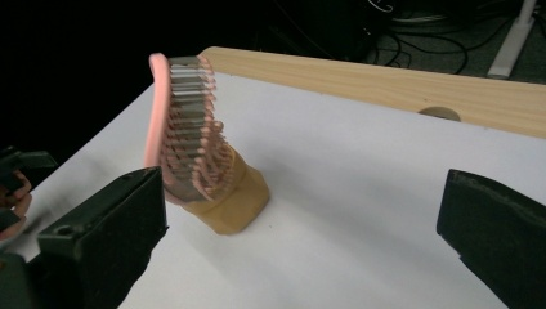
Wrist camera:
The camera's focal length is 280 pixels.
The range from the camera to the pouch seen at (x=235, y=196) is 272 mm.
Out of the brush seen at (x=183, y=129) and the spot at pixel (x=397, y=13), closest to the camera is the brush seen at (x=183, y=129).
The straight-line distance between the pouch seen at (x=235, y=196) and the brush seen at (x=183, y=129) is 122 mm.
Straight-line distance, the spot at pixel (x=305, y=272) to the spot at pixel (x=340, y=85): 287 mm.
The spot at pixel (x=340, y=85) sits 432 mm from the camera.
